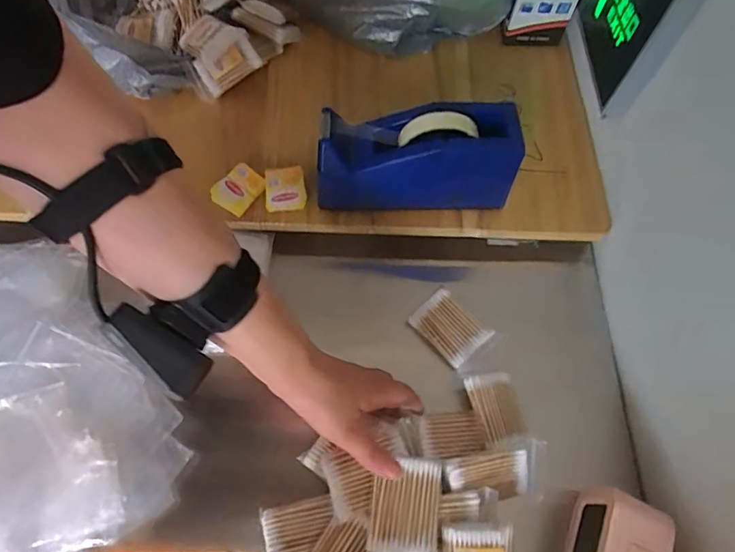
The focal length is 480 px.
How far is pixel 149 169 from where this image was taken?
26.8 centimetres

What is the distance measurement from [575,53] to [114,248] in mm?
614

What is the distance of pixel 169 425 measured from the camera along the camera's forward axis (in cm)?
45.3

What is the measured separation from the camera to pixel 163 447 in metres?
0.45

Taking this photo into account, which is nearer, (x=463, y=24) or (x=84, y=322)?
(x=84, y=322)

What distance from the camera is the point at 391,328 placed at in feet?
3.00

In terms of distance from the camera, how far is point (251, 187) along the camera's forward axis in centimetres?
51.8

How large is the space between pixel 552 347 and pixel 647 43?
1.101 feet

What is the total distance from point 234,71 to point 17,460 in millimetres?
459

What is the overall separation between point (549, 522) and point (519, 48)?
0.57 meters

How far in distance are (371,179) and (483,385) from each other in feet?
0.76

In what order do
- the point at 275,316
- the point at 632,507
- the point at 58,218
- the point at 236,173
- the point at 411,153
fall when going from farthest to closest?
the point at 236,173 > the point at 411,153 > the point at 632,507 > the point at 275,316 > the point at 58,218

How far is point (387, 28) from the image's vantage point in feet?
1.97

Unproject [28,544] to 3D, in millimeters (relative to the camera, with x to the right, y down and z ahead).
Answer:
(-276, 219, 391)

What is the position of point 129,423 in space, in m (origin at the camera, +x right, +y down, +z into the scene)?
(-0.222, 0.138, 0.448)

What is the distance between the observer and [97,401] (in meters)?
0.45

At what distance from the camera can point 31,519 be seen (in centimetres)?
39.6

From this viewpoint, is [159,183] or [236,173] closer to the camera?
[159,183]

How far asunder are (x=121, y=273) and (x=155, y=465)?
0.23 m

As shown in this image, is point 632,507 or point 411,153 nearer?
point 632,507

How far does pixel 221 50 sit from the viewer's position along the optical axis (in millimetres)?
568

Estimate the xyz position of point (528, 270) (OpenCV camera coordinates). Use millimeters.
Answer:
(197, -7, 588)

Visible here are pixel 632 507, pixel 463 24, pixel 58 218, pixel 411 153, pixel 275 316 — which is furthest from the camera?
pixel 463 24
